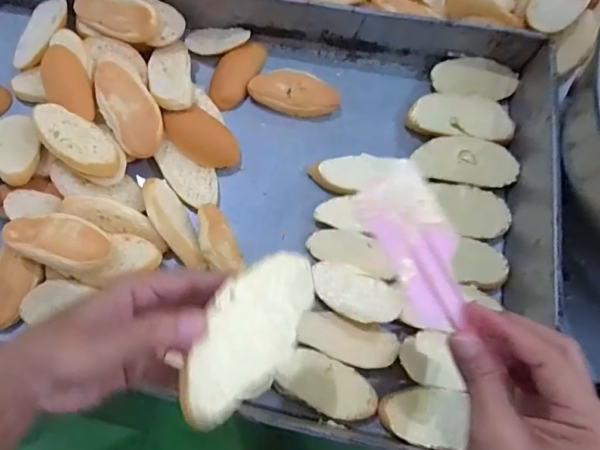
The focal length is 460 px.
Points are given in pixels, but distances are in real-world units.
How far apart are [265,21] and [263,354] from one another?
34.2cm

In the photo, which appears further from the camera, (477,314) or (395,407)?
(395,407)

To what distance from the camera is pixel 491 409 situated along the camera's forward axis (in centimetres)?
25.8

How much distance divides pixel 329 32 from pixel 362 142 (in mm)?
115

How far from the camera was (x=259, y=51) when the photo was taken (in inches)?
18.61

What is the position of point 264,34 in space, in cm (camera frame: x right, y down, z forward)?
(-3.8, -19.6, 47.2)

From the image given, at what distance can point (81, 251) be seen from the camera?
0.343m

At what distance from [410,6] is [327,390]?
0.392m

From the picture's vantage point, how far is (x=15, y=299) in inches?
14.20

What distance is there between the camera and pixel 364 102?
478 millimetres

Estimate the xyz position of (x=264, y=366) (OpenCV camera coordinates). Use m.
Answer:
(-0.020, 0.074, 0.242)

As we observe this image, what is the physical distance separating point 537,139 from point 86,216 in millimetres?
394

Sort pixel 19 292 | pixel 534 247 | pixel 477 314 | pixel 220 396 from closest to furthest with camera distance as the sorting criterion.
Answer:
pixel 220 396
pixel 477 314
pixel 19 292
pixel 534 247

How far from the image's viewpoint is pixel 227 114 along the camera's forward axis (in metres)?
0.448

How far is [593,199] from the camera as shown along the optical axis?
15.60 inches

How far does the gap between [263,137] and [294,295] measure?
0.782 ft

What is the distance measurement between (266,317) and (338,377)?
0.514 feet

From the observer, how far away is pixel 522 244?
1.405 ft

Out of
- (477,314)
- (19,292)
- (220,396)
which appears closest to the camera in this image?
(220,396)

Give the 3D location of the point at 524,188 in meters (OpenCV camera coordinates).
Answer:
(0.190, -0.033, 0.442)

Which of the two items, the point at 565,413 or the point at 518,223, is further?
the point at 518,223

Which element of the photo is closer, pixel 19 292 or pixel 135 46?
pixel 19 292

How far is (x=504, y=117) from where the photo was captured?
46.8 cm
